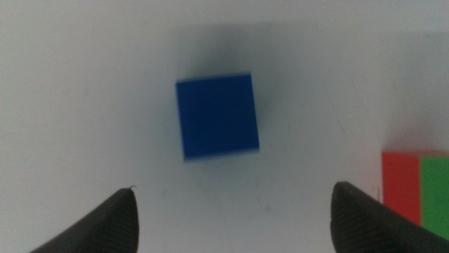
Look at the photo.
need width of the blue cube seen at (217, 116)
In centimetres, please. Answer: 5 centimetres
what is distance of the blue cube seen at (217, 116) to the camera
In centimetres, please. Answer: 20 centimetres
